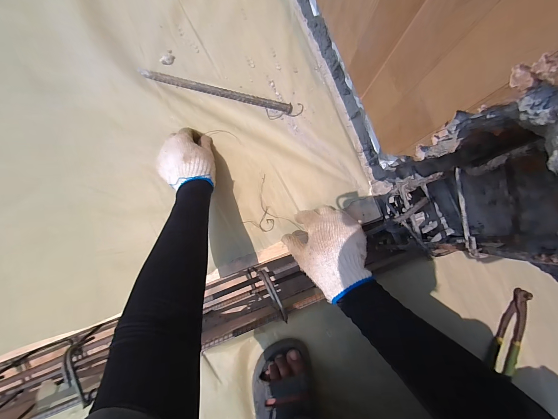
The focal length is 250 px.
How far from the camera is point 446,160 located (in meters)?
0.455

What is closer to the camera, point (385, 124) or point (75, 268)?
point (385, 124)

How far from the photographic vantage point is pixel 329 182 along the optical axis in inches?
21.06

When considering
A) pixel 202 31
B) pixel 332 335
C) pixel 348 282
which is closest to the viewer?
pixel 348 282

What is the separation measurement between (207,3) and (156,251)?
57.2 cm

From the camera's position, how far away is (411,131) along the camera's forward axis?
0.982 feet

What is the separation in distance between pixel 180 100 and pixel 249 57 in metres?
0.183

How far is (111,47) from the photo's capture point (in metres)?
0.541

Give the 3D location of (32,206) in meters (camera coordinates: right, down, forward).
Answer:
(-0.540, -0.006, 0.551)

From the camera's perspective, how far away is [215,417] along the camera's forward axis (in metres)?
0.469

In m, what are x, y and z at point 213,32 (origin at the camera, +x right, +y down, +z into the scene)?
(-0.148, -0.399, 0.568)

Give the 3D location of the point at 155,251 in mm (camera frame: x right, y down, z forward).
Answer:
(-165, 56, 337)

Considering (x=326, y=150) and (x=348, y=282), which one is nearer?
(x=348, y=282)

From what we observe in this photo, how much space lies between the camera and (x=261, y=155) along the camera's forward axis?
53.7cm

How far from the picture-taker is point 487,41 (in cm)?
18.5

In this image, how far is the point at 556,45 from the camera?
0.496ft

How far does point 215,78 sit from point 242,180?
0.787 ft

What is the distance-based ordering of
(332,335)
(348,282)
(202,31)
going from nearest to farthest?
(348,282), (332,335), (202,31)

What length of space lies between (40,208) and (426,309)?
0.861m

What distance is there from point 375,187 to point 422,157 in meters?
0.267

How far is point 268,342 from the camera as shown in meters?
0.501

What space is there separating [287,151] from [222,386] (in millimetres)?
478

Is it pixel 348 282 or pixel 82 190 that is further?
pixel 82 190
